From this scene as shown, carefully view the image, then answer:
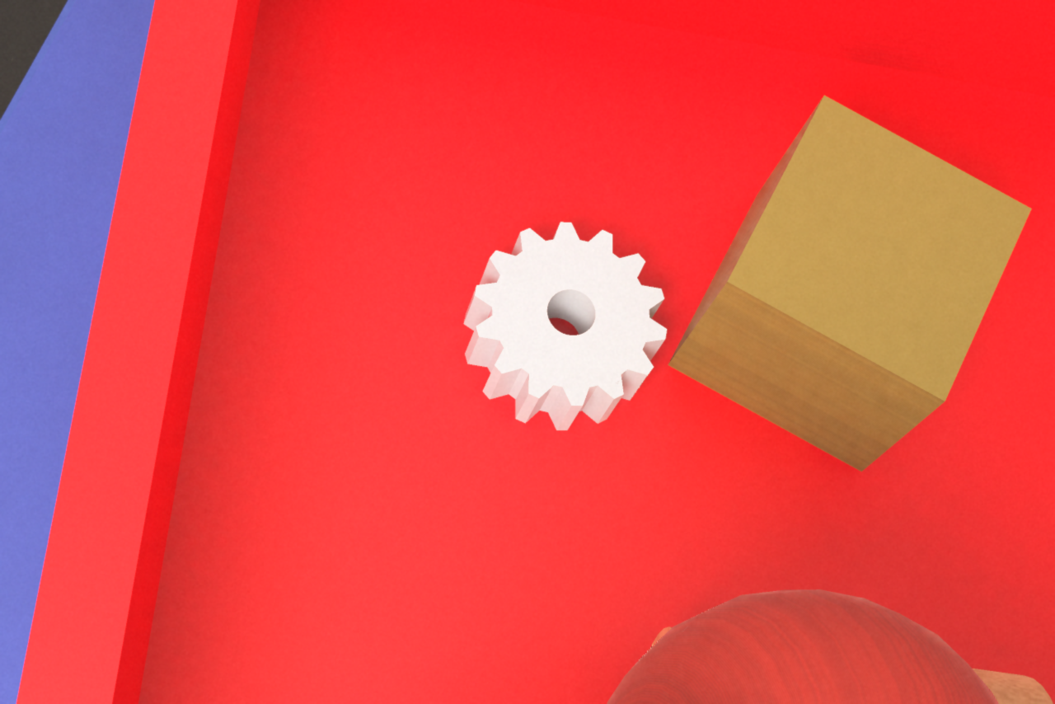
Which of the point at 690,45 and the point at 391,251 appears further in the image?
the point at 690,45

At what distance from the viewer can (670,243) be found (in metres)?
0.383

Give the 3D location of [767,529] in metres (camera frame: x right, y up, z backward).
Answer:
(0.047, -0.035, -0.365)

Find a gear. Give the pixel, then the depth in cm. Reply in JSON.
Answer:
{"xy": [578, 299], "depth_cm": 36.2}

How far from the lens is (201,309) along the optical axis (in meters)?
0.341

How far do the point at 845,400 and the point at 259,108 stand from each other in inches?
5.16

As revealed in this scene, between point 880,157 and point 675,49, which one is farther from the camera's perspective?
point 675,49

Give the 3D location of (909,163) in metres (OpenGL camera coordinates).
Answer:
(0.071, 0.035, -0.348)

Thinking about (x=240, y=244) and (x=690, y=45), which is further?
(x=690, y=45)

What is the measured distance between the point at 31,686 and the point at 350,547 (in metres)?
0.096

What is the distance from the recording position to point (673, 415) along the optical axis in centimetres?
37.0

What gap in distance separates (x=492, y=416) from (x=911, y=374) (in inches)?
3.22

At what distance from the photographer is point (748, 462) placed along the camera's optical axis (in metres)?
0.369

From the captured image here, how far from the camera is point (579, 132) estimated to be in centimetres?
38.8

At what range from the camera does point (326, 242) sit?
1.214ft

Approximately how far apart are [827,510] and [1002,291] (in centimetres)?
6.5

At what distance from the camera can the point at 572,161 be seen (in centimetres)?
38.6

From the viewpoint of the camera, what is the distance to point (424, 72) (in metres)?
0.387
